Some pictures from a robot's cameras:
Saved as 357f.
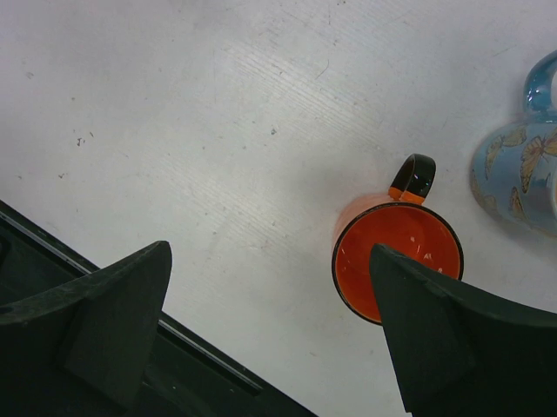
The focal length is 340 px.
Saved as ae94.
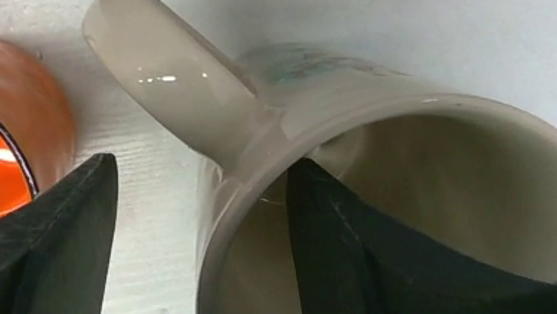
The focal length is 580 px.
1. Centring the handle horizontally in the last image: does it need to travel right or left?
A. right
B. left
A.
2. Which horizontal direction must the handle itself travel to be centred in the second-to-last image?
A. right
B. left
B.
